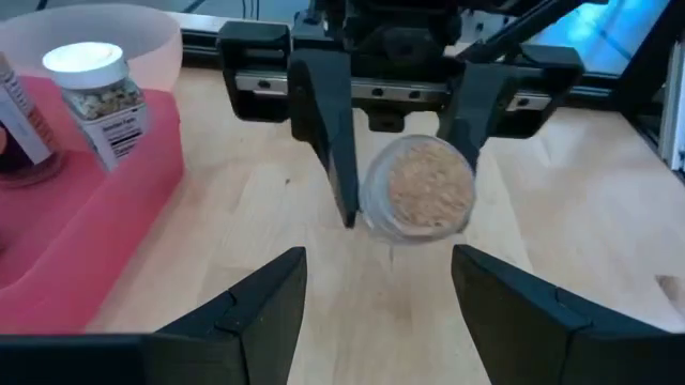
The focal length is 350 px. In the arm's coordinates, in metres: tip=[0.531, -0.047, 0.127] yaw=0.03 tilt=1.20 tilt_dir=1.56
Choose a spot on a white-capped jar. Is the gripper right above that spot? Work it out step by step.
White-capped jar: pixel (99, 98)
Where the gripper would land: below the picture
Gap right in the picture ≈ -0.167 m
Gap up in the picture ≈ 0.139 m
Picture right, in the arm's axes = (cos(yaw), sin(yaw)) = (cos(0.03), sin(0.03)) = (1.000, 0.030)
Picture up, in the arm's axes = (-sin(yaw), cos(yaw)) = (-0.030, 1.000)
Move = gap right · picture right + gap up · picture up = -0.167 · (1.000, 0.030) + 0.139 · (-0.030, 1.000) = (-0.171, 0.134) m
Target = tip + move = (0.531, -0.047) + (-0.171, 0.134) = (0.360, 0.087) m
Distance to move = √((-0.171)² + 0.134²) = 0.217 m
Lined up (within 0.02 m)? 0.217 ≥ 0.02, so no
